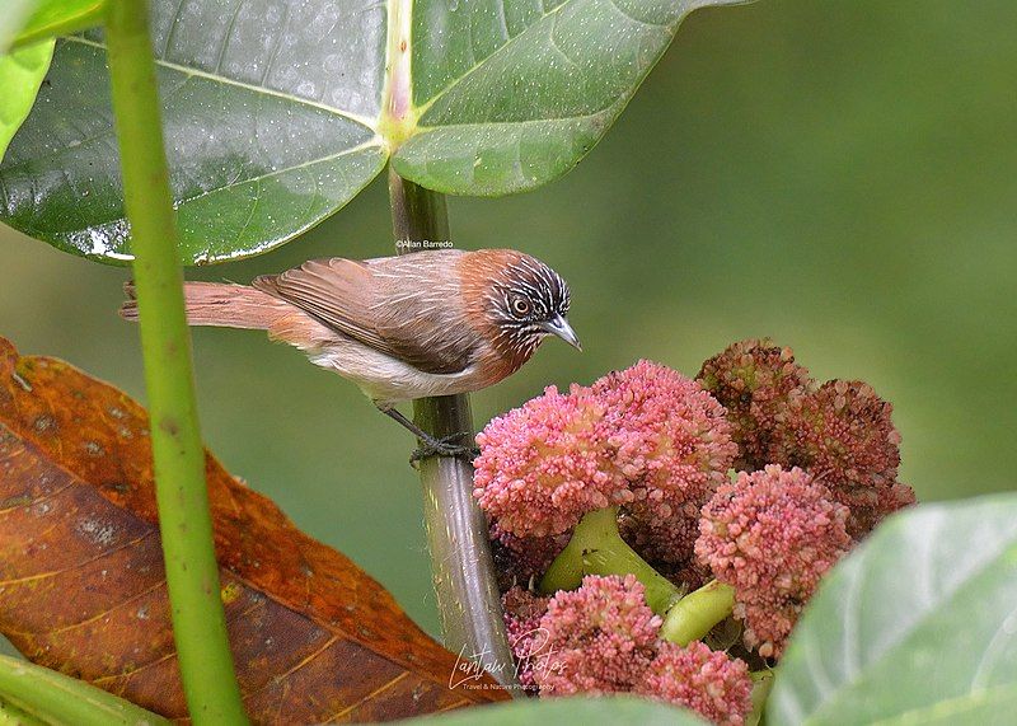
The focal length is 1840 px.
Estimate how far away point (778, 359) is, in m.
0.554
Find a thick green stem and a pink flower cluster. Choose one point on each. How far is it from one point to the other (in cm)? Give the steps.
Thick green stem: pixel (454, 485), depth ≈ 56.1 cm
Pink flower cluster: pixel (607, 455), depth ≈ 53.3 cm
Gap in the image plane ≈ 4.6 cm
Depth gap = 56.1 - 53.3 = 2.8 cm
Total distance = √(gap in the image plane² + depth gap²) = √(4.6² + 2.8²) = 5.4 cm
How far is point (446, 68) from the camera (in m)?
0.647
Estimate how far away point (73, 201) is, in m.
0.634
